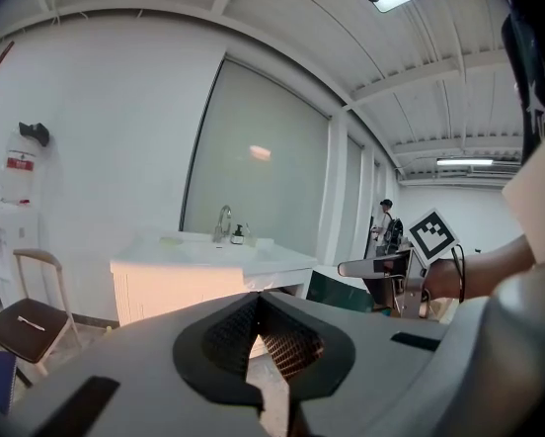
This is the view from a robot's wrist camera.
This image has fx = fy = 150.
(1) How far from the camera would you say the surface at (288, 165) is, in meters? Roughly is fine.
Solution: Roughly 1.50 meters.
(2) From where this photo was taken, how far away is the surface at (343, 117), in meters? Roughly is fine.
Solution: Maybe 1.79 meters.
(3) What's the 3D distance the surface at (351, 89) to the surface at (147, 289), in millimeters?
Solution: I'd say 2772 millimeters.
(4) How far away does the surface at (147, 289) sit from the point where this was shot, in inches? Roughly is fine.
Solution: 16 inches, roughly.
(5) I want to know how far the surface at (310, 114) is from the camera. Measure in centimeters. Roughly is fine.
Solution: About 165 centimeters from the camera.
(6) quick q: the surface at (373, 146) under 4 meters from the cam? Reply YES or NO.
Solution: YES.
